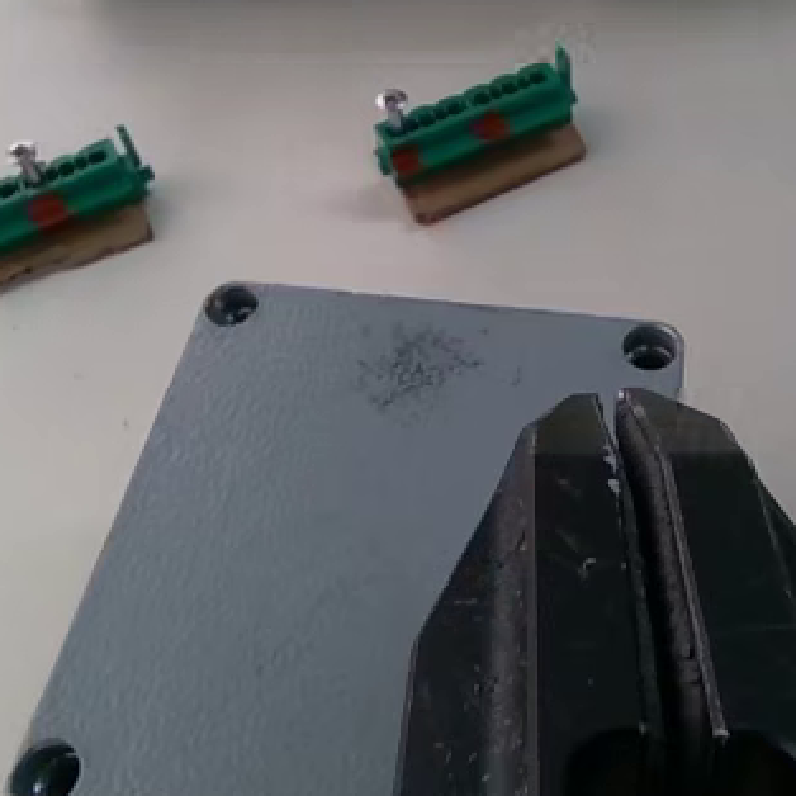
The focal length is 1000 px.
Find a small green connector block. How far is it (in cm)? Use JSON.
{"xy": [523, 105], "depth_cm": 22.9}
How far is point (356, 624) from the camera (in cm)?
12.1
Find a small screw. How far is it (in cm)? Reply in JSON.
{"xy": [21, 150], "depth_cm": 21.7}
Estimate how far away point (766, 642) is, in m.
0.062
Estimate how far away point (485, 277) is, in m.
0.220
